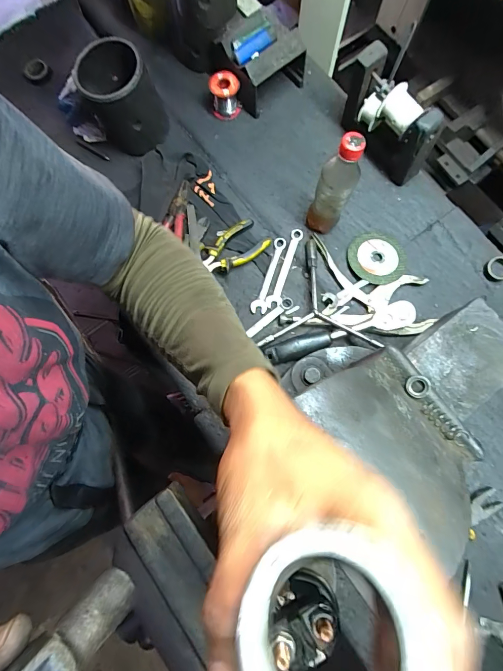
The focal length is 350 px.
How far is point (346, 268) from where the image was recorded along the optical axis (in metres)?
0.604

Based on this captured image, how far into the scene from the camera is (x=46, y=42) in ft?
2.335

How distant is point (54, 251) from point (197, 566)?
0.259 meters

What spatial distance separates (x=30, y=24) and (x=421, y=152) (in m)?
0.805

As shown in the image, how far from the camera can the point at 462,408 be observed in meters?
0.411

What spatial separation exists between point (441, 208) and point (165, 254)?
53.8 cm

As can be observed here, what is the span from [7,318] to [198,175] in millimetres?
481

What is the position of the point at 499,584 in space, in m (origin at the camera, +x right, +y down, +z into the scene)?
(0.359, 0.360, 0.509)

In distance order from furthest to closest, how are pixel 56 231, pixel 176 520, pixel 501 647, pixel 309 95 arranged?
pixel 309 95, pixel 501 647, pixel 176 520, pixel 56 231

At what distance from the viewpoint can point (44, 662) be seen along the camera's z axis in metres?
0.159

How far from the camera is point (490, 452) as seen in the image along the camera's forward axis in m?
0.552

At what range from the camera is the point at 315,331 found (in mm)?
577

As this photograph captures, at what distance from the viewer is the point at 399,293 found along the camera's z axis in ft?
1.971

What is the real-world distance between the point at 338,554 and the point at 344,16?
3.752 ft

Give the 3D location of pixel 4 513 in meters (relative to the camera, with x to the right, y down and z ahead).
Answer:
(-0.249, 0.180, 0.355)

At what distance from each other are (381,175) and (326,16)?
55.2 cm

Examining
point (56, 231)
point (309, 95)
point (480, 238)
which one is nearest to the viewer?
point (56, 231)

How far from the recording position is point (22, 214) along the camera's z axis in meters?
0.226

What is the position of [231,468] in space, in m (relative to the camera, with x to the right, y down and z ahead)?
(-0.010, 0.067, 0.177)

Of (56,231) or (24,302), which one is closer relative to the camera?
(56,231)

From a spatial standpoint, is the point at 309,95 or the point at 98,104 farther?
the point at 309,95

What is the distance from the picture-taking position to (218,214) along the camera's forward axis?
632mm

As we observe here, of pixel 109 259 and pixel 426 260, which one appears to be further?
pixel 426 260
